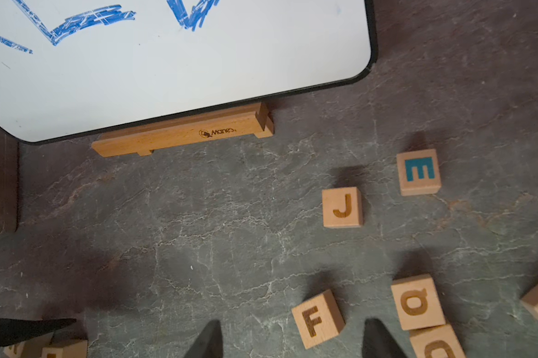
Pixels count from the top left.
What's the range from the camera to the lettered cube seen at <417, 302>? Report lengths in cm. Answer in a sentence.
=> The camera sees the lettered cube seen at <417, 302> at a depth of 22.0 centimetres.
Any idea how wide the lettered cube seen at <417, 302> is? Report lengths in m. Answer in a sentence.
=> A gripper closing on the lettered cube seen at <417, 302> needs an opening of about 0.030 metres.
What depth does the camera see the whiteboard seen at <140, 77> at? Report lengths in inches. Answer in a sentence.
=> In this image, the depth of the whiteboard seen at <140, 77> is roughly 10.7 inches.
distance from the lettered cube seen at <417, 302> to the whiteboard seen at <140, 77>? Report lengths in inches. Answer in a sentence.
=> The distance separating the lettered cube seen at <417, 302> and the whiteboard seen at <140, 77> is roughly 11.1 inches.
